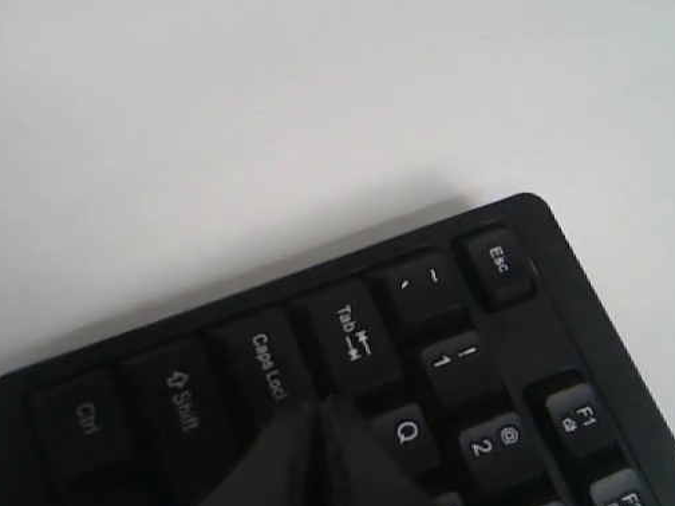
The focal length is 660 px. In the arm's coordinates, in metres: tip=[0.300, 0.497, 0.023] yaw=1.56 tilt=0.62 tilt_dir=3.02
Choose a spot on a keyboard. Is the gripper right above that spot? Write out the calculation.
Keyboard: at (464, 331)
Where the gripper would land: (300, 478)
Gap right in the picture: about 0.033 m
Gap up in the picture: about 0.030 m
Picture right, in the arm's axes = (cos(yaw), sin(yaw)) = (cos(1.56), sin(1.56)) = (0.011, 1.000)
Picture up, in the arm's axes = (-sin(yaw), cos(yaw)) = (-1.000, 0.011)
Move = gap right * picture right + gap up * picture up = 0.033 * (0.011, 1.000) + 0.030 * (-1.000, 0.011) = (-0.030, 0.033) m
Goal = tip + move = (0.300, 0.497) + (-0.030, 0.033) = (0.270, 0.530) m
Length of the move = sqrt((-0.030)^2 + 0.033^2) = 0.045 m
Lined up (within 0.02 m)? 0.045 >= 0.02, so no
